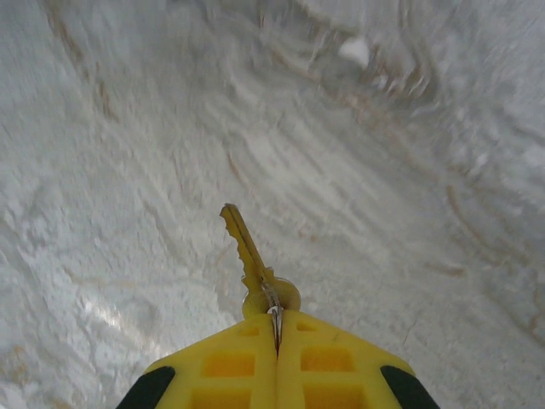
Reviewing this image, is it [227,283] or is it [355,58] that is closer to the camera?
[227,283]

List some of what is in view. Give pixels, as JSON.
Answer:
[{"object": "key", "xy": [245, 247]}]

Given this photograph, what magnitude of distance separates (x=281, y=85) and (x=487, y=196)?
144mm

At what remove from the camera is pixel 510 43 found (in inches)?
8.50

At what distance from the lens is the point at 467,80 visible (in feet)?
0.695

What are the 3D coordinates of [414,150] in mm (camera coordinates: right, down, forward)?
(86, -34, 204)

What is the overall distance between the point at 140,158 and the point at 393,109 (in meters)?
0.163

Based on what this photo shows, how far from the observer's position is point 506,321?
0.182 meters

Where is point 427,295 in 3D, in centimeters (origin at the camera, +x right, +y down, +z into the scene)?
(8.7, 5.1, 18.6)

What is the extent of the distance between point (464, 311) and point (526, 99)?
13.9 cm

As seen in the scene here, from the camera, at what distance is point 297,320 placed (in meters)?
0.084

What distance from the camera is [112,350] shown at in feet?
0.611

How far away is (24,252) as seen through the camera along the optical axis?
20.0 centimetres

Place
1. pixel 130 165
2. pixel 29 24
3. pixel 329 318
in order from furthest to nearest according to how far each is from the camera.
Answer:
1. pixel 29 24
2. pixel 130 165
3. pixel 329 318

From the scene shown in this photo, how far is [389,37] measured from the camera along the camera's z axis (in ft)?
0.721

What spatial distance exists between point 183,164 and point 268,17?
117mm

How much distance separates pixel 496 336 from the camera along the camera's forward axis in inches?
7.11

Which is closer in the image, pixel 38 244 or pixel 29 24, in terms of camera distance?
pixel 38 244
